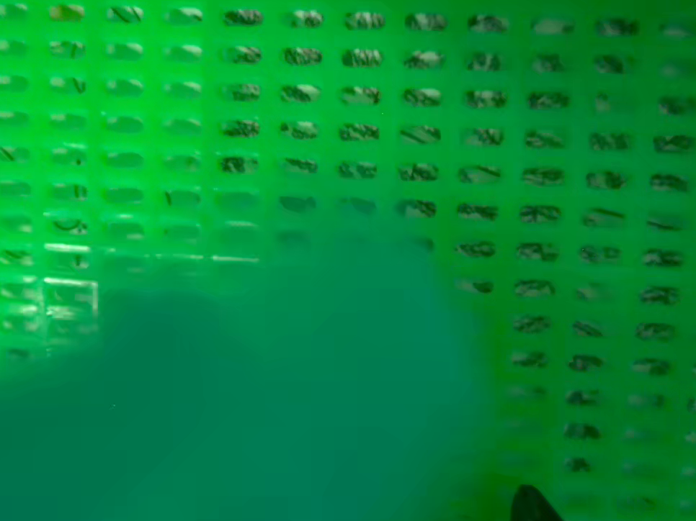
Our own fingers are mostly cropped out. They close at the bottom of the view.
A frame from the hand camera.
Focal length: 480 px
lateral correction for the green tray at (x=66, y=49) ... left
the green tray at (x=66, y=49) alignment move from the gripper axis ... left 63 mm, up 76 mm
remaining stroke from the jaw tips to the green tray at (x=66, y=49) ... 44 mm
